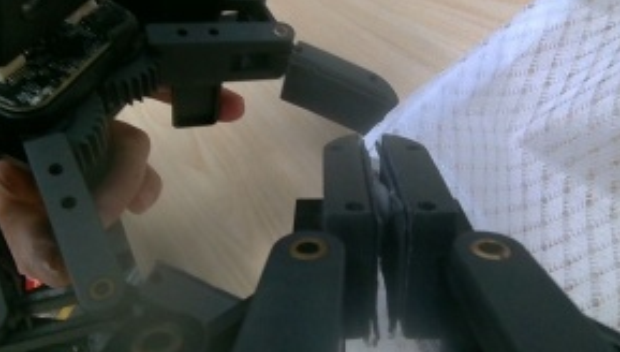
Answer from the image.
Give the depth of point <447, 101> relative to the camera. Answer: 16.2 cm
If you stretched a string from point <170, 74> straight to point <601, 252>, how long would it be? Answer: 14.7 cm
Point <207, 82> vs point <601, 252>: is the first one farther from the camera? Answer: yes
How far away does point <282, 125> sit from the point where this was shot? Answer: 25.2 cm
